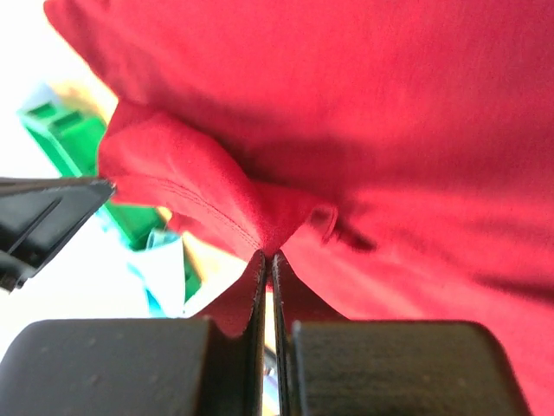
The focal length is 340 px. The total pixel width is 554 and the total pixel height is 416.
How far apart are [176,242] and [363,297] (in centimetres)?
34.7

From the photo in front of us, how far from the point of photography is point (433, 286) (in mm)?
163

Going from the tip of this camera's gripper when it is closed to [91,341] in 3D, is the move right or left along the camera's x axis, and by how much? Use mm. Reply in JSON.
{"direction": "left", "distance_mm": 17}

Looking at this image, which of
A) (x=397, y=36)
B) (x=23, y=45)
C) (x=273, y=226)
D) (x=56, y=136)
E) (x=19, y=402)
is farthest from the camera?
(x=23, y=45)

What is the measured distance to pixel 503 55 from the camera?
8.6 centimetres

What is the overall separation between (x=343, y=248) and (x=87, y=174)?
0.36 meters

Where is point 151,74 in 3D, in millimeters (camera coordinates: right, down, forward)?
(-86, -94, 236)

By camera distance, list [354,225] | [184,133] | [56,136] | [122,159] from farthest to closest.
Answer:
[56,136] → [122,159] → [184,133] → [354,225]

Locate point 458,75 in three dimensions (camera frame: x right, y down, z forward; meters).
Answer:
(0.054, -0.038, 0.097)

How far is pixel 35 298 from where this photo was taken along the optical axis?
0.65 metres

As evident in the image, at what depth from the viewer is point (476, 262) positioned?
0.462 feet

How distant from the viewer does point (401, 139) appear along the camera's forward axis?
12.8 cm

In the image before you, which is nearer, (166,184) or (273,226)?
(273,226)

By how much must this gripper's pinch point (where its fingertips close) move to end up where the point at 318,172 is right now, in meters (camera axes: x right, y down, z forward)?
(0.024, -0.038, 0.021)

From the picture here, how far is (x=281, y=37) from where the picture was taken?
137mm

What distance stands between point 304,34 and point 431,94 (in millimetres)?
54

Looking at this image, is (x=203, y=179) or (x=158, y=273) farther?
(x=158, y=273)

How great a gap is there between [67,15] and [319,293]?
0.935 feet

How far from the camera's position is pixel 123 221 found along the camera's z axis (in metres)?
0.47

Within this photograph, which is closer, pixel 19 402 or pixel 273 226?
pixel 19 402

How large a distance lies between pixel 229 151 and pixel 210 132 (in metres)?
0.02

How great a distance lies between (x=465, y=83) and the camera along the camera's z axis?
9.7 centimetres

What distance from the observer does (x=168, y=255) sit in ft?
1.63

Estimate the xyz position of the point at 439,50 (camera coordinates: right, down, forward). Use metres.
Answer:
(0.049, -0.046, 0.097)

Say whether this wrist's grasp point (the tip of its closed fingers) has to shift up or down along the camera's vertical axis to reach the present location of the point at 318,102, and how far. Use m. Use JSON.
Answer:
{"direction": "up", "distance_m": 0.065}

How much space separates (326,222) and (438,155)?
6.5cm

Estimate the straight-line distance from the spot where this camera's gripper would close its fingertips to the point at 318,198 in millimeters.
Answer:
39
